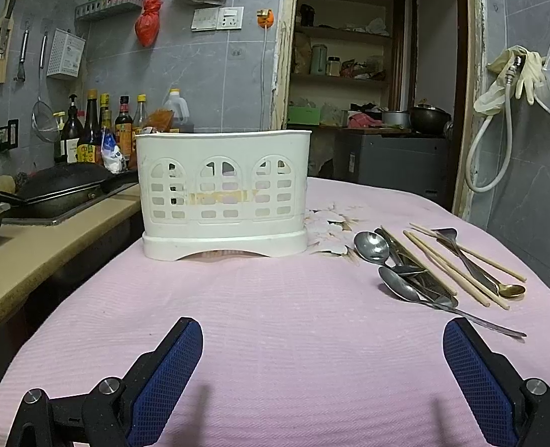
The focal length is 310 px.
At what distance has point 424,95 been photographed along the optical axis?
5.496 feet

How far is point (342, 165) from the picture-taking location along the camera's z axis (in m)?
1.60

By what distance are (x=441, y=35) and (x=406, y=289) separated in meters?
1.79

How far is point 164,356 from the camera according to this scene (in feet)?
0.29

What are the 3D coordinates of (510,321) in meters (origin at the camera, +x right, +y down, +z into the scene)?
(0.190, 0.080, 0.189)

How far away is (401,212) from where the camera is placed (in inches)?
19.49

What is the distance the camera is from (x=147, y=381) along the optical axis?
7.5 centimetres

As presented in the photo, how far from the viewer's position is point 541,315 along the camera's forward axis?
0.19 metres

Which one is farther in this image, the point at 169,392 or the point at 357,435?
the point at 357,435

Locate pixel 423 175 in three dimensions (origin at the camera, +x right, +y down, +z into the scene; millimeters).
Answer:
(709, -239, 1355)

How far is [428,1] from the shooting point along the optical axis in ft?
4.72

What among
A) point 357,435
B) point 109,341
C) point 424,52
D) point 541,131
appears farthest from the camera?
point 424,52

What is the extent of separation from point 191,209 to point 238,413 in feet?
0.69

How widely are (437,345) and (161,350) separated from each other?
0.17 m

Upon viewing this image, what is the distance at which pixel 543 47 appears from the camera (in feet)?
1.92

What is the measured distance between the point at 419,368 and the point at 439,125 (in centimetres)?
147.4

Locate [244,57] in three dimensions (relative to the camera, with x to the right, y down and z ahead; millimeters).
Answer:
(-114, -538, 902)

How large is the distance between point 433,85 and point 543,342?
178.7 centimetres

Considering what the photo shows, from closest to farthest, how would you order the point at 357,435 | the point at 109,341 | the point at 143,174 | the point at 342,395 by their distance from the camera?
1. the point at 357,435
2. the point at 342,395
3. the point at 109,341
4. the point at 143,174

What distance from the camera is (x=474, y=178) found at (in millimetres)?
965

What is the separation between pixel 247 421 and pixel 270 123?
944 mm

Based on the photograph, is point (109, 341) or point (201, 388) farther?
point (109, 341)

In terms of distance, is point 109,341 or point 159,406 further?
point 109,341
